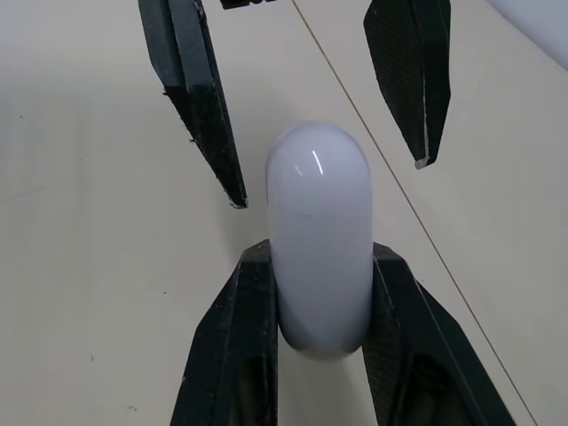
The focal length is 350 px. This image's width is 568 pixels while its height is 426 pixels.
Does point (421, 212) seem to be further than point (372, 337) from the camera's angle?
Yes

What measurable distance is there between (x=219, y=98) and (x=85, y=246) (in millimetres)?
157

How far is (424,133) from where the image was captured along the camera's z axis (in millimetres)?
90

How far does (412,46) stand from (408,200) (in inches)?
8.04

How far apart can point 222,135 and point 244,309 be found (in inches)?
1.60

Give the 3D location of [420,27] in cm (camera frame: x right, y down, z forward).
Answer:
(3.3, -4.6, 8.4)

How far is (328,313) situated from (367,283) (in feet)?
0.034

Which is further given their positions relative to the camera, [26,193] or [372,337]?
[26,193]

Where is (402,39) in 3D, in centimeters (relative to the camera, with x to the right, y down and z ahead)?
(3.1, -4.7, 9.1)

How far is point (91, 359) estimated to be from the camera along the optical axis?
0.526 feet

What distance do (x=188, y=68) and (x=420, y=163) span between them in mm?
64

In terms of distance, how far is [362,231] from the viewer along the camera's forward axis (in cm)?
7.0

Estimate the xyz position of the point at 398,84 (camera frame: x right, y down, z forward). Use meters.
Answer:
(0.032, -0.038, 0.099)

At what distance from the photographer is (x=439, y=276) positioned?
0.243 m

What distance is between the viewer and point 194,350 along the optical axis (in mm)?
62

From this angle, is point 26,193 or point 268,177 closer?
point 268,177

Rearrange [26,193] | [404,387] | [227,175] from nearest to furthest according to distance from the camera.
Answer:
[404,387] < [227,175] < [26,193]

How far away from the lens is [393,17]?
0.093 metres

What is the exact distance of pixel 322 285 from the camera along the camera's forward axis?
68mm

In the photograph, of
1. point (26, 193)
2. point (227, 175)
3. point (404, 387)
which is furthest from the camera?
point (26, 193)

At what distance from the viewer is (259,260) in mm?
76

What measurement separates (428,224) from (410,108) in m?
0.195

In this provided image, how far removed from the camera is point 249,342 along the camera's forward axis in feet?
0.197
